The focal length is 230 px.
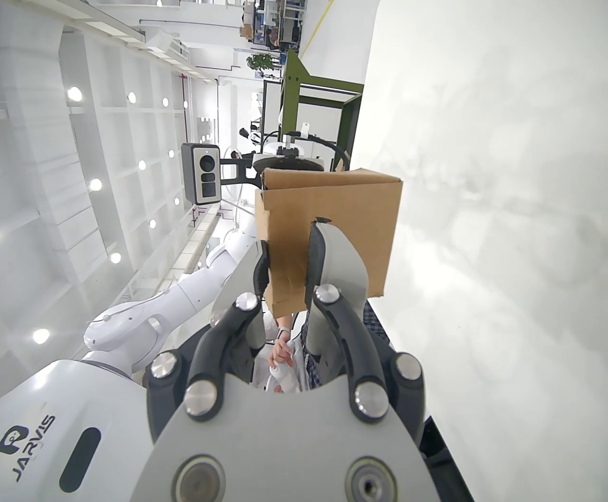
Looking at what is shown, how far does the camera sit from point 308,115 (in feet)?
3.335

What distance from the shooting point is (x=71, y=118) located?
3.519m

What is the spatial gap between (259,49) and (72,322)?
595.9 cm

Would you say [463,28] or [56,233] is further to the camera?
[56,233]

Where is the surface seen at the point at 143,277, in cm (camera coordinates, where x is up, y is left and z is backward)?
(-89.6, 342.6, -497.4)

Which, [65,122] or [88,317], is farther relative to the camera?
[88,317]

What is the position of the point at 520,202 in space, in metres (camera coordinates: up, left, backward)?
(0.031, -0.202, -0.189)

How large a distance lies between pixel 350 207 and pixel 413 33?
396 mm

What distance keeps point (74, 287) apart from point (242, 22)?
5.531 m

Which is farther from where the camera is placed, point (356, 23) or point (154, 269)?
point (154, 269)

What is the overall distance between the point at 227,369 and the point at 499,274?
0.259m

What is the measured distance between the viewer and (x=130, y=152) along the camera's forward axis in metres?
4.513

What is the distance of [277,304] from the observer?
0.144 meters

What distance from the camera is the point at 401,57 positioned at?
0.372 metres

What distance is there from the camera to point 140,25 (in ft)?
12.632

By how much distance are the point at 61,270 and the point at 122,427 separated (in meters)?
4.858

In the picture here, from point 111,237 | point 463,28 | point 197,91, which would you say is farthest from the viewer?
point 197,91

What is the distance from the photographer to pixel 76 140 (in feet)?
12.178

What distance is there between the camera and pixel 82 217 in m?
3.711

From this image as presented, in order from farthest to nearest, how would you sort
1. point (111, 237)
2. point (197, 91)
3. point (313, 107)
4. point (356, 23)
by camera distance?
point (197, 91)
point (111, 237)
point (356, 23)
point (313, 107)

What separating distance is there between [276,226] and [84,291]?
204.30 inches

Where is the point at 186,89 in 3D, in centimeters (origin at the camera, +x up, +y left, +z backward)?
(393.3, 292.1, -587.0)

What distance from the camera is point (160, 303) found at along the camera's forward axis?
19.02 inches
